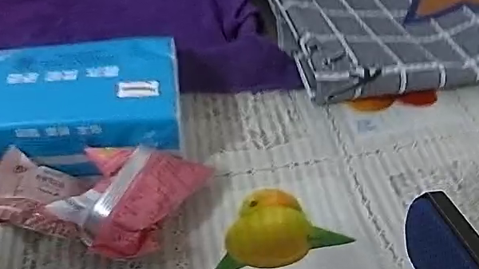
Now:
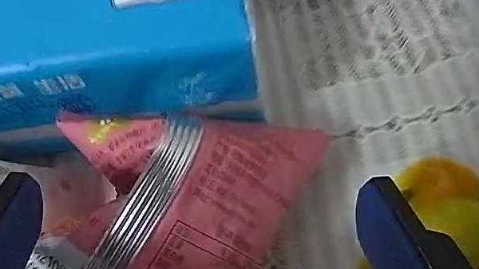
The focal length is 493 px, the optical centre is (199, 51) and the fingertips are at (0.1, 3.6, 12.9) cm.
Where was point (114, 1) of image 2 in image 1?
[118, 95]
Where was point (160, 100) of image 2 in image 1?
[134, 142]
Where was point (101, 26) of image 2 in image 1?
[110, 105]
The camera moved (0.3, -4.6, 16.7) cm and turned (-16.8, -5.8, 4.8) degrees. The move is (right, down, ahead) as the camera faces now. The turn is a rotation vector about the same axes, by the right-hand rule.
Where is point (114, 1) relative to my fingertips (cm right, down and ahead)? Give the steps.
Match in image 1: (118, 95)
Lens distortion: small
Corrected for the turn = (118, 95) rotated by (16.8, 5.8, -4.8) degrees = (166, -46)
Shift in x = 166 - 114 = 52 px
Pixels from centre = 166 - 199 = -33 px
Depth = (focal length · move right - pixels from centre · move ahead) / shift = (493 · 0.3 - (-33) · 16.7) / 52 = (147.9 - (-551.1)) / 52 = 699 / 52 = 13.4 cm
Right of the camera = (x - centre x) · depth / focal length = (114 - 199) · 13.4 / 493 = -2.3 cm
Down from the camera = (y - centre y) · depth / focal length = (1 - 51) · 13.4 / 493 = -1.4 cm
From the fingertips = (right, down, depth) - fingertips = (-2.3, -1.4, 13.4) - (0.1, 3.6, 12.9) = (-2.4, -5.0, 0.5) cm
Between the fingers? no
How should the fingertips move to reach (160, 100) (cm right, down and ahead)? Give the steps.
Match in image 1: (134, 142)
Lens distortion: small
Corrected for the turn = (134, 142) rotated by (16.8, 5.8, -4.8) degrees = (187, -1)
Shift in y = -1 - 100 = -101 px
Pixels from centre = -1 - 51 = -52 px
Depth = (focal length · move down - pixels from centre · move ahead) / shift = (493 · (-4.6) - (-52) · 16.7) / (-101) = (-2267.8 - (-868.4)) / (-101) = -1399.4 / (-101) = 13.9 cm
Right of the camera = (x - centre x) · depth / focal length = (160 - 199) · 13.9 / 493 = -1.1 cm
Down from the camera = (y - centre y) · depth / focal length = (100 - 51) · 13.9 / 493 = 1.4 cm
From the fingertips = (right, down, depth) - fingertips = (-1.1, 1.4, 13.9) - (0.1, 3.6, 12.9) = (-1.2, -2.2, 1.0) cm
Between the fingers? no
